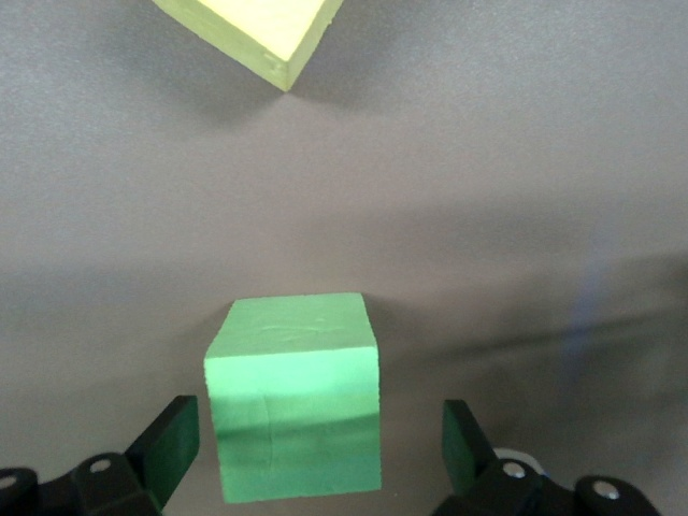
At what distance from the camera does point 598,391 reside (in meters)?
0.231

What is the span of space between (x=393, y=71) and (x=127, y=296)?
156 mm

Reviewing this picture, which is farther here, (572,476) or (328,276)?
(572,476)

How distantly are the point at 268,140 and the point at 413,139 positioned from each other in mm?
64

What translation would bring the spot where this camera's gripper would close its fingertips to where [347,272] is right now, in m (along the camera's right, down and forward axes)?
(0.010, -0.058, 0.034)

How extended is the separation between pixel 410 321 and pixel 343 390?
0.229 feet

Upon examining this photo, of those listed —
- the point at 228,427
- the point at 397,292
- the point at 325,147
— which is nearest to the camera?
the point at 228,427

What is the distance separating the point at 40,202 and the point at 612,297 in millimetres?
277

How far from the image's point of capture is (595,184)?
0.201m

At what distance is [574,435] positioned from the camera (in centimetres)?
23.6

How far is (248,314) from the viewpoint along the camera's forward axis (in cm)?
17.8

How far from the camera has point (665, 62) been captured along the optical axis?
19.1 centimetres

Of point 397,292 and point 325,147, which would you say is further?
point 397,292

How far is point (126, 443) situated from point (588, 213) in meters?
0.258

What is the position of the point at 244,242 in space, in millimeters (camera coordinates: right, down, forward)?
(-47, -9, 190)

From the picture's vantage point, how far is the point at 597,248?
0.210m

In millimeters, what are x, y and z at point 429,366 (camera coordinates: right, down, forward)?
(42, 53, 215)

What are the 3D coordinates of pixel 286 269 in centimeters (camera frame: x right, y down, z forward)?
(-2.8, 0.3, 19.5)

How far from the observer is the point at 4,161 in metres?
0.171

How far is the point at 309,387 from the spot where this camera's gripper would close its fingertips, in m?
0.025

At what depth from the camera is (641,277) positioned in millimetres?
217

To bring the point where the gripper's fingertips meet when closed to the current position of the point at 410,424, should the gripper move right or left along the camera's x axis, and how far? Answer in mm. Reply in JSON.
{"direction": "right", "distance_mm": 44}

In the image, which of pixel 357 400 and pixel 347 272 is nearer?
pixel 357 400

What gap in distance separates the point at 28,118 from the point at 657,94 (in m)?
0.277

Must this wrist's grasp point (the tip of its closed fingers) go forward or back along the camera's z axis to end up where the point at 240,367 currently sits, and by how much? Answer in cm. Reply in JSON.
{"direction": "back", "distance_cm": 2.2}

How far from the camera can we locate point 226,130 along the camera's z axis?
0.581ft

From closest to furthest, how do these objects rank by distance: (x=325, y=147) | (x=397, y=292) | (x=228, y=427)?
(x=228, y=427), (x=325, y=147), (x=397, y=292)
